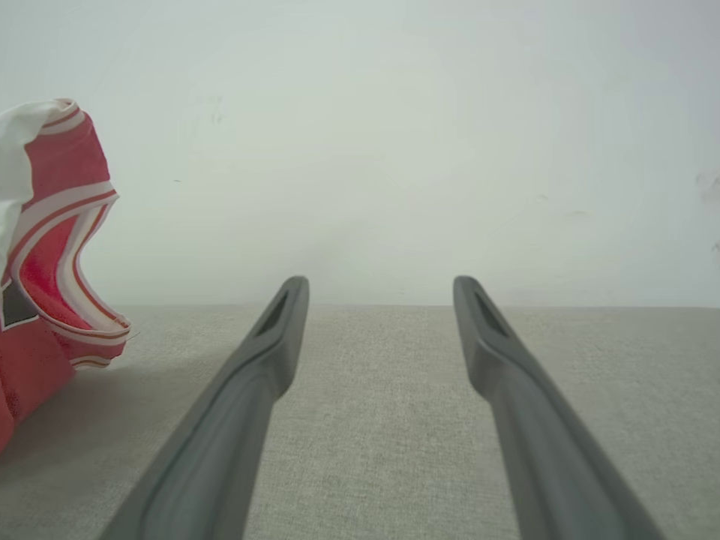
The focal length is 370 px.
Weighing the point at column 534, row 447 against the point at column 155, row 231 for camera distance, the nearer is the point at column 534, row 447.
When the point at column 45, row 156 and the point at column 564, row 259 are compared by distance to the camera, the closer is the point at column 45, row 156.
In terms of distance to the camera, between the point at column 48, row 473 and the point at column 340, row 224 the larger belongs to the point at column 340, row 224.
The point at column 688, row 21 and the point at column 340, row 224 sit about 0.52 meters from each other.
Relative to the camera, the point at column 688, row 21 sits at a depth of 0.39 meters.
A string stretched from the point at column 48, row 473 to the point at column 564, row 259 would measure 0.63 meters.
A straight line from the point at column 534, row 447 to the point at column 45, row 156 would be 0.30 meters long.
